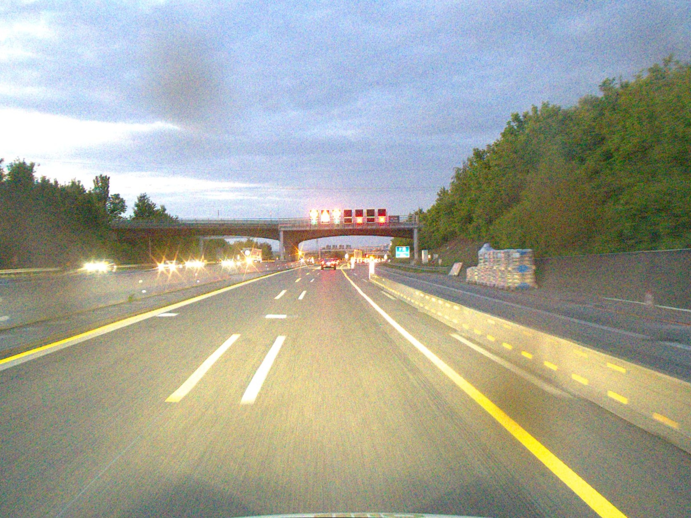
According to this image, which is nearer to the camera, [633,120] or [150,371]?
[150,371]

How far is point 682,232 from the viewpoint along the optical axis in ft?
76.8

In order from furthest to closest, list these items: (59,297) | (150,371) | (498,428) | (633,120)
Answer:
(633,120) > (59,297) > (150,371) > (498,428)

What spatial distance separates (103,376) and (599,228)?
25.9 meters

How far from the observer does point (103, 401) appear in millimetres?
7319

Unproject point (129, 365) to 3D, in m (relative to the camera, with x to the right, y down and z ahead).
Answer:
(-3.05, 1.44, 9.80)

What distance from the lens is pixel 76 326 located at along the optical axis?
47.6ft

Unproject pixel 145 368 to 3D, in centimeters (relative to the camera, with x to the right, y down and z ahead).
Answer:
(-276, 144, 958)

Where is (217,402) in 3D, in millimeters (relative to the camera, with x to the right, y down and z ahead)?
(-1360, 1452, 7367)

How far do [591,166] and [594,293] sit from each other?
60.9 feet

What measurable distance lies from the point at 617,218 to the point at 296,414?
950 inches

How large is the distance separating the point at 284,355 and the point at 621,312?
40.1ft

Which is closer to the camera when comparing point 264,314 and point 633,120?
point 264,314

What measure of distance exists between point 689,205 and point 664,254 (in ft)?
8.70

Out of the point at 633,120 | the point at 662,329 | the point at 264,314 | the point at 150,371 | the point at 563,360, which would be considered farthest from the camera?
the point at 633,120

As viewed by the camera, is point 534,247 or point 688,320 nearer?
point 688,320

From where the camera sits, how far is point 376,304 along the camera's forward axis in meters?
23.0

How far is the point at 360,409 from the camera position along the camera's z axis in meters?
7.10

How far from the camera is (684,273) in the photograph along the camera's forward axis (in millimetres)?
20073

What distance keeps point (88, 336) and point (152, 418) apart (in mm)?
7336

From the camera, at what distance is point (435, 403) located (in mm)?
7382

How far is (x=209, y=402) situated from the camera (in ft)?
24.3

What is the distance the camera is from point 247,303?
75.6 ft
